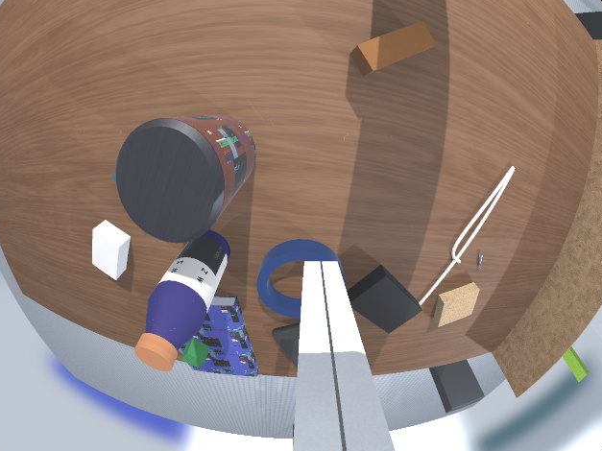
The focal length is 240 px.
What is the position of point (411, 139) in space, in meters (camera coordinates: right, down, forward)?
(0.109, -0.085, 0.205)

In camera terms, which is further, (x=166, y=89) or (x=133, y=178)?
(x=166, y=89)

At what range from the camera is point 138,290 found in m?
0.287

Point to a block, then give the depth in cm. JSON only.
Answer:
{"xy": [392, 47], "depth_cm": 14.3}

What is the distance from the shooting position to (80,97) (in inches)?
6.42

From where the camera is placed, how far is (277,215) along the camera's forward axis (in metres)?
0.239

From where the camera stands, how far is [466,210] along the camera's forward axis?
0.239m

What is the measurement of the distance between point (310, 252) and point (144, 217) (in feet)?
0.510

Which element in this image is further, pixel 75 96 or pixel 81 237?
pixel 81 237

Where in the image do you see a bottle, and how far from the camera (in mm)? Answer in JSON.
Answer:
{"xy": [182, 299], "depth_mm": 153}

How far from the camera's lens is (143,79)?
16.9cm

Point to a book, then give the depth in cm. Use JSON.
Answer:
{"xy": [226, 340], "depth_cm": 30.2}

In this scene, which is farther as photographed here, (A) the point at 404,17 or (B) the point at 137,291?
(B) the point at 137,291

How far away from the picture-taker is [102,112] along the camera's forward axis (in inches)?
6.98

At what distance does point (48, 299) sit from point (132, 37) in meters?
0.626

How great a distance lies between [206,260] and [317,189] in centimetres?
12.5

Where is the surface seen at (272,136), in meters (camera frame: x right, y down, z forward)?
(-0.026, -0.081, 0.204)

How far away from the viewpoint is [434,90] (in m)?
0.182

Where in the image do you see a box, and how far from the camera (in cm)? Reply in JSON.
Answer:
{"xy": [383, 300], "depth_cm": 26.6}

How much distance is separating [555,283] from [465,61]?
499mm

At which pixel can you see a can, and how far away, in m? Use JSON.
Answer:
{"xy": [182, 174], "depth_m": 0.108}

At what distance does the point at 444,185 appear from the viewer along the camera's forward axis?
22.6 centimetres
